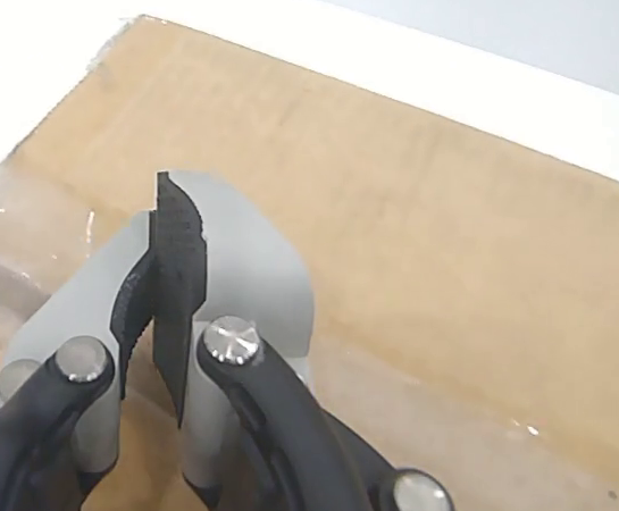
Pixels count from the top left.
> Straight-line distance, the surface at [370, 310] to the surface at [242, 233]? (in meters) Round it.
0.06 m
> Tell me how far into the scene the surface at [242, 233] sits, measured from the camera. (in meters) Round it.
0.10 m
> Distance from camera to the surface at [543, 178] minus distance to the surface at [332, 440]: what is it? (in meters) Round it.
0.11 m
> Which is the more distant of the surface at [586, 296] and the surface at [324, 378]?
The surface at [586, 296]
